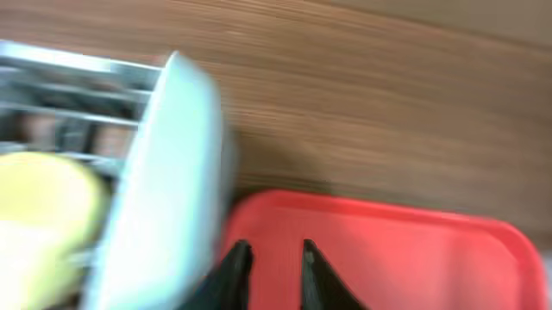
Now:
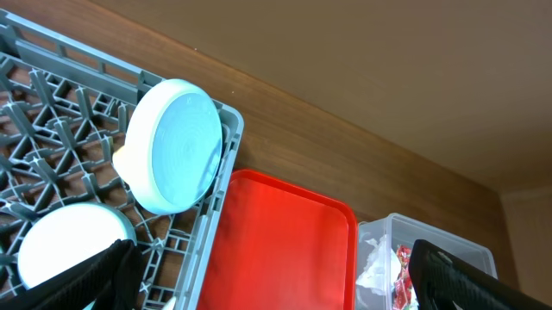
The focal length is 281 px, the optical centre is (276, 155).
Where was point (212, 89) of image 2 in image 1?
[191, 38]
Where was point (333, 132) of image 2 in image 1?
[456, 64]
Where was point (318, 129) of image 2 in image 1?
[423, 66]
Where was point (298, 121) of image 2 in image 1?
[377, 60]
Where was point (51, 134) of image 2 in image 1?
out of view
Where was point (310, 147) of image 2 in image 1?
[410, 109]
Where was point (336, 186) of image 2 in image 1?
[478, 181]
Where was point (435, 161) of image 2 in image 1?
out of view
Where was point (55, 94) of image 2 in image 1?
out of view
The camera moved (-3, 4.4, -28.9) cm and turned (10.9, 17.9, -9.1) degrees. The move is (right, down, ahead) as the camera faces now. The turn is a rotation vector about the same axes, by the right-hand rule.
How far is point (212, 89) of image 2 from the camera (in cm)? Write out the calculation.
In image 1: (191, 38)
Lens distortion: small
Without the rotation = (191, 38) rotated by (-10.9, -17.9, 9.1) degrees = (110, 65)
Disparity in x = 110 - 212 = -102 px
Pixels from centre = 110 - 276 = -166 px
Depth = (focal length · move right - pixels from centre · move ahead) / disparity = (281 · (-3) - (-166) · (-28.9)) / (-102) = (-843 - 4797.4) / (-102) = -5640.4 / (-102) = 55.3 cm
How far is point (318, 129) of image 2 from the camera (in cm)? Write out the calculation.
In image 1: (423, 66)
Lens distortion: small
Without the rotation = (423, 66) rotated by (-10.9, -17.9, 9.1) degrees = (328, 143)
Disparity in y = 143 - 129 = 14 px
Pixels from centre = 143 - 155 = -12 px
Depth = (focal length · move down - pixels from centre · move ahead) / disparity = (281 · 4.4 - (-12) · (-28.9)) / 14 = (1236.4 - 346.8) / 14 = 889.6 / 14 = 63.5 cm
